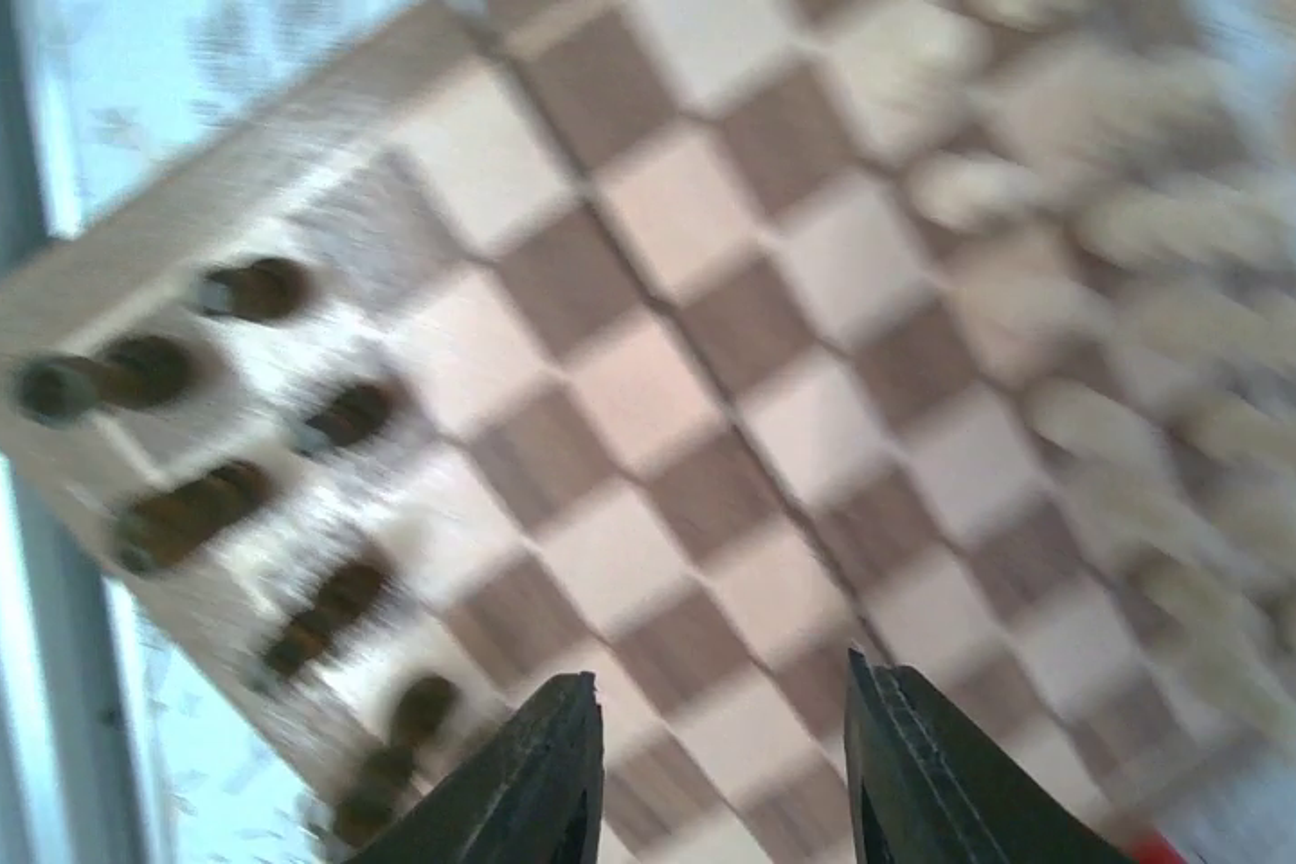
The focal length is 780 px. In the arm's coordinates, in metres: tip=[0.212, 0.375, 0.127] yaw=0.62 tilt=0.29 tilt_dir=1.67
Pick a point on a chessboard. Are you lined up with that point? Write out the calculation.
Chessboard: pixel (713, 472)
Where the gripper would land: (687, 503)
Offset right in the image ≈ 0.007 m
Offset up in the image ≈ 0.008 m
Image right, in the arm's axes = (cos(yaw), sin(yaw)) = (cos(0.62), sin(0.62)) = (0.814, 0.581)
Image up, in the arm's axes = (-sin(yaw), cos(yaw)) = (-0.581, 0.814)
Move = offset right × image right + offset up × image up = 0.007 × (0.814, 0.581) + 0.008 × (-0.581, 0.814) = (0.001, 0.011) m
New position = tip + move = (0.212, 0.375) + (0.001, 0.011) = (0.213, 0.386) m
Length of the move = √(0.001² + 0.011²) = 0.011 m
Lined up (within 0.02 m)? 0.011 < 0.02, so yes
